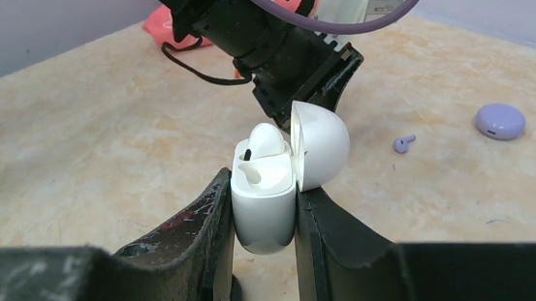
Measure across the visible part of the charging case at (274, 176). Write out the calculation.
True span ≈ 4.7 cm
Edges: (236, 232), (323, 108)
Span in pixels = √((323 - 236)² + (232 - 108)²) = 151 px
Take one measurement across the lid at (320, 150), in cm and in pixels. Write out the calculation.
True span ≈ 2.6 cm
Edges: (320, 106), (320, 186)
Span in pixels = 186 - 106 = 80 px
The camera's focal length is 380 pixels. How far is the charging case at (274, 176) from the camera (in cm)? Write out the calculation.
Distance = focal length × true span / span in pixels = 380 × 4.7 / 151 = 11.8 cm
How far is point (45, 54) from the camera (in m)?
0.709
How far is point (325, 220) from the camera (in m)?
0.093
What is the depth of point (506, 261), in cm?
3.3
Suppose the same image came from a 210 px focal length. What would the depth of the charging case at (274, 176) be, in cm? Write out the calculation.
Distance = focal length × true span / span in pixels = 210 × 4.7 / 151 = 6.5 cm
